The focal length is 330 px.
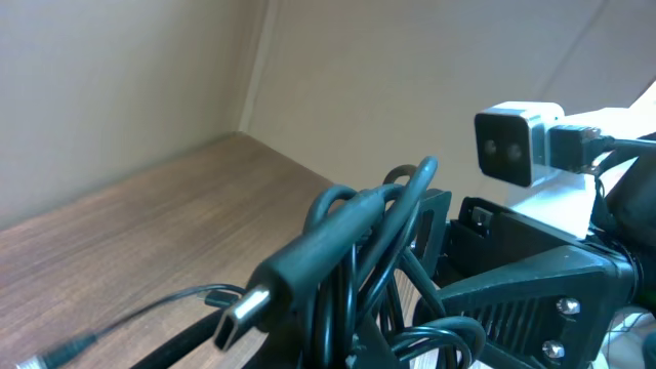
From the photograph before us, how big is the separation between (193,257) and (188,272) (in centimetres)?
3.2

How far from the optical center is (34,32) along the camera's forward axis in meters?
0.430

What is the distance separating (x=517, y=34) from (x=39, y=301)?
35.54 inches

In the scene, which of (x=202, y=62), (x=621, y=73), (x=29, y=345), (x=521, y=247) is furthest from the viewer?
(x=202, y=62)

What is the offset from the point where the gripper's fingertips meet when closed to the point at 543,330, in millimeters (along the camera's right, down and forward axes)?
(95, 30, 49)

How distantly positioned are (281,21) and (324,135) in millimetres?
310

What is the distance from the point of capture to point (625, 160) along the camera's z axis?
186 millimetres

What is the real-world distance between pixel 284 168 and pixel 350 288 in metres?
0.846

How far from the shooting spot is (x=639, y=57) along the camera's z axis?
22.94 inches

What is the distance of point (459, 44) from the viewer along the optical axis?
2.273ft

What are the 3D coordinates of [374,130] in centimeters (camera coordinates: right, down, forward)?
(11.6, -13.8, 83.6)

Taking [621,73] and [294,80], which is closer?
[621,73]

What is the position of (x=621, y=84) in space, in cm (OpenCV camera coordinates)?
(53.9, -18.6, 60.5)

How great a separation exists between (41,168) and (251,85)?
53.9 centimetres

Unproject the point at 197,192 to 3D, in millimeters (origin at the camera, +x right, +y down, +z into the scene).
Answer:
(-284, 15, 717)

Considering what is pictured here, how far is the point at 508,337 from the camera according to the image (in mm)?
146

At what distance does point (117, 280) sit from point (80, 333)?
0.289ft

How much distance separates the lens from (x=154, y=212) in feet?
2.058

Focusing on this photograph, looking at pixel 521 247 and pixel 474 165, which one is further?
pixel 474 165

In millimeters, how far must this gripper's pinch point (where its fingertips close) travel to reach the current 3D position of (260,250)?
571

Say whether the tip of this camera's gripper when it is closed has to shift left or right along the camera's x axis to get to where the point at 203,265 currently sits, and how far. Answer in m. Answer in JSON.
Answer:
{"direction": "left", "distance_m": 0.214}

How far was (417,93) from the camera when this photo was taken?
76.2 centimetres

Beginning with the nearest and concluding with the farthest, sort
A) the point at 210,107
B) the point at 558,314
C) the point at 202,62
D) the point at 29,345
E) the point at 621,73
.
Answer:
the point at 558,314
the point at 29,345
the point at 621,73
the point at 202,62
the point at 210,107

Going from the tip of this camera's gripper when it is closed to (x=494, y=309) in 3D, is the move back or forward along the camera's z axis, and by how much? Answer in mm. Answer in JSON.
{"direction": "forward", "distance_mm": 48}

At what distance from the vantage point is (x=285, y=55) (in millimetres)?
867

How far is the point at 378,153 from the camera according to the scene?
850mm

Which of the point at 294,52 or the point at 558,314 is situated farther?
the point at 294,52
